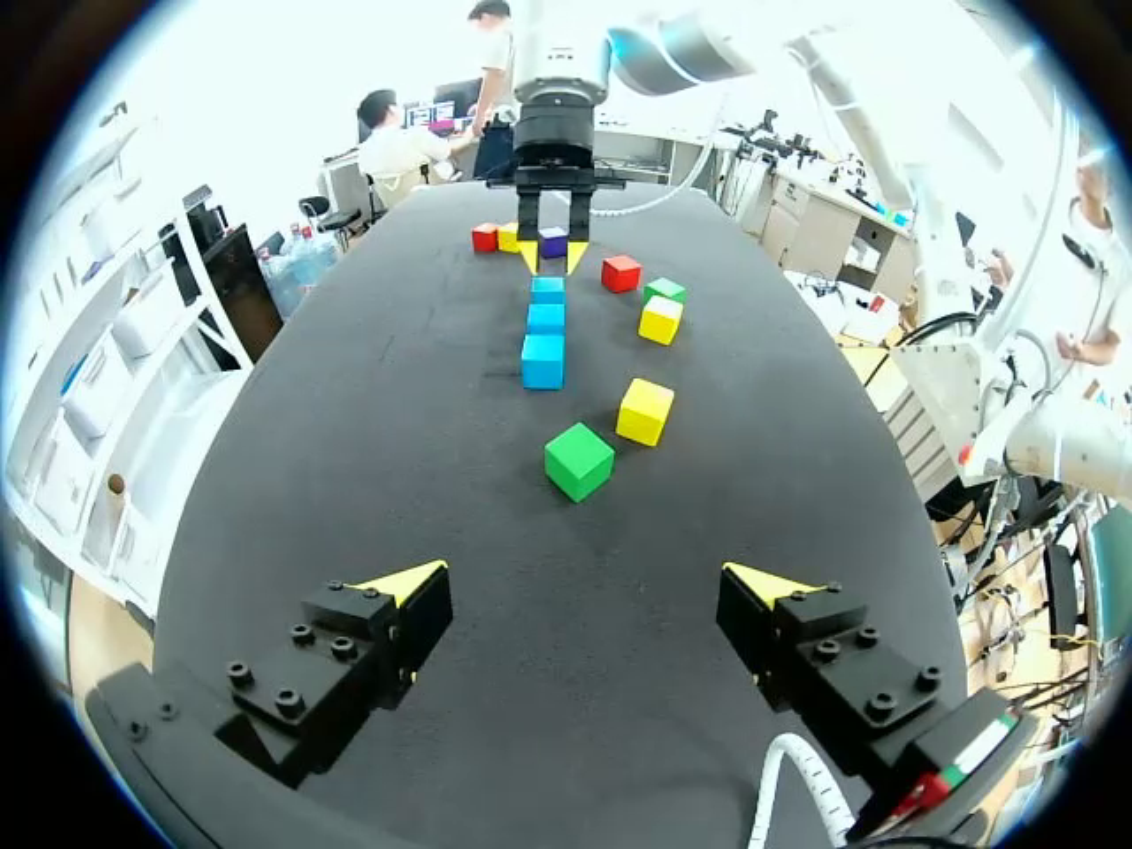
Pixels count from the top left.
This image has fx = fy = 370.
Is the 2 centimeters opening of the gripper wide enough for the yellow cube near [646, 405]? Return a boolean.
false
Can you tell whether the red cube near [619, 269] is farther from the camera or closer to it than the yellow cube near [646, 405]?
farther
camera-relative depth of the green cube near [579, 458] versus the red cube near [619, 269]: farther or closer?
closer
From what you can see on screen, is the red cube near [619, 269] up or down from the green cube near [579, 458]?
up
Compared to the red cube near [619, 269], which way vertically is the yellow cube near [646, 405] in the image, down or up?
down
